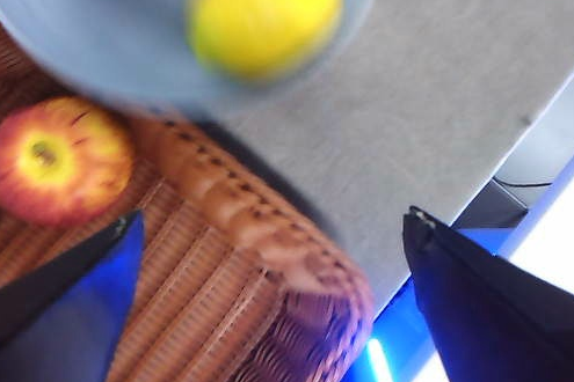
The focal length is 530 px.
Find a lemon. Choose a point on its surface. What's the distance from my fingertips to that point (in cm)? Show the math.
Where the fingertips would meet: at (275, 226), depth ≈ 13.3 cm
Lemon: at (264, 4), depth ≈ 22.6 cm
Ahead = object depth − fingertip depth = 22.6 − 13.3 = 9.3 cm
Right of the fingertips ≈ -0.4 cm
Down from the fingertips ≈ -7.7 cm
Distance = √(ahead² + right² + down²) = √(9.3² + (-0.4)² + (-7.7)²) = 12.1 cm
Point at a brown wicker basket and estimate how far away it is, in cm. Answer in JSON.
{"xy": [252, 307], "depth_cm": 32.9}
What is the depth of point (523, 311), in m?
0.08
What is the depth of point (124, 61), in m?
0.26
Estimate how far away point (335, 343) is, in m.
0.28
